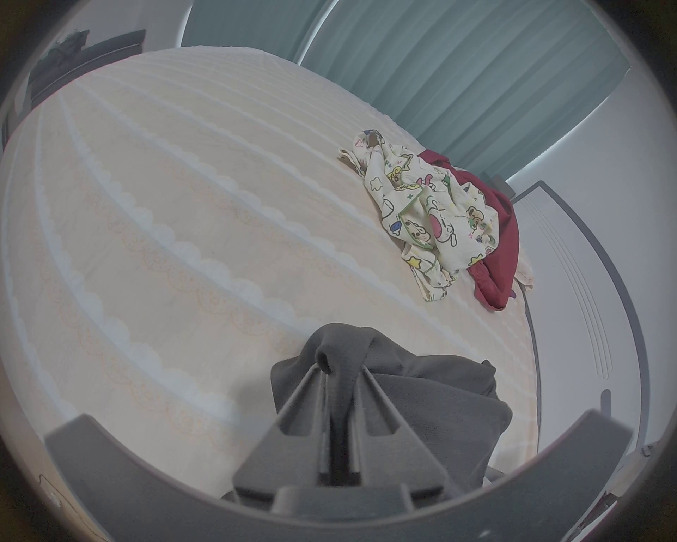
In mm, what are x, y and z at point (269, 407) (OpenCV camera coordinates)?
(-45, 89, 98)

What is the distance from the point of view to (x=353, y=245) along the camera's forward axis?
19.9 centimetres

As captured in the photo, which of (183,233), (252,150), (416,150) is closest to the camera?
(183,233)

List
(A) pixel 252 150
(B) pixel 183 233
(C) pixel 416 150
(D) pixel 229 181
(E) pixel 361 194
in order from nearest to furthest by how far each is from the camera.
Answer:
(B) pixel 183 233
(D) pixel 229 181
(A) pixel 252 150
(E) pixel 361 194
(C) pixel 416 150

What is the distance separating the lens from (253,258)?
139 mm

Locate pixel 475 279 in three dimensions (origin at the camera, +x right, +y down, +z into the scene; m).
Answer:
(0.308, 0.018, 0.351)

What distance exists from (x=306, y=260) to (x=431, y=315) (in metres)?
0.171

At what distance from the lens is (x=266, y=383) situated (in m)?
0.105

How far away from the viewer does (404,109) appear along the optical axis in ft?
3.154

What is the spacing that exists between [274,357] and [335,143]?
35.4cm

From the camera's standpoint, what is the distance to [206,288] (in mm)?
111

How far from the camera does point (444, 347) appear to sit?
0.669 feet

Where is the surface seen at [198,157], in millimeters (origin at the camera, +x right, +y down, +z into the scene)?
(-151, -123, 148)

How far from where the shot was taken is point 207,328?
0.101m

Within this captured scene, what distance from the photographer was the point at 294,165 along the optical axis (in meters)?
0.213

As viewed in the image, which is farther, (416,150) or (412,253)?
(416,150)

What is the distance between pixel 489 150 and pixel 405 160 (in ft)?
4.610

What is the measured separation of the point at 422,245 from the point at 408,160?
0.569 ft

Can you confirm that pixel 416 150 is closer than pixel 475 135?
Yes

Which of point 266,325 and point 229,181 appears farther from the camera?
point 229,181

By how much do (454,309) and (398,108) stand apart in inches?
55.31

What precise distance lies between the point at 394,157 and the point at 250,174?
0.804ft

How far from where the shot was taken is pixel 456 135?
3.189 ft
